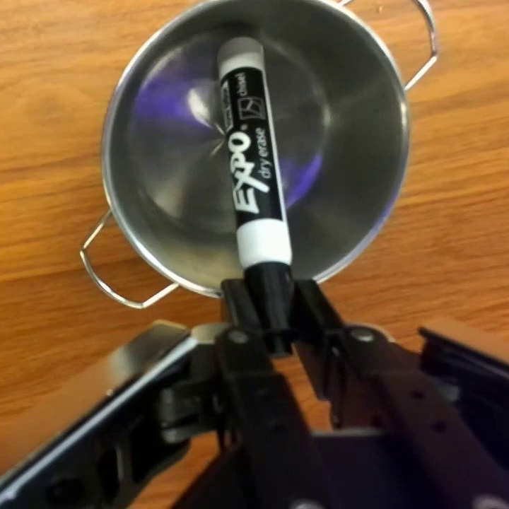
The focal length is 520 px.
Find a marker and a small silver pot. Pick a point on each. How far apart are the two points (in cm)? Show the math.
Marker: pixel (263, 234), depth ≈ 17.4 cm
Small silver pot: pixel (338, 89), depth ≈ 19.6 cm
Gap in the image plane ≈ 6.4 cm
Depth gap = 19.6 - 17.4 = 2.2 cm
Total distance = sqrt(gap in the image plane^2 + depth gap^2) = sqrt(6.4^2 + 2.2^2) = 6.8 cm
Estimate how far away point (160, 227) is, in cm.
21.0
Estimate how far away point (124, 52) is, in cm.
21.4
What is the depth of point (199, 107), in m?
0.218
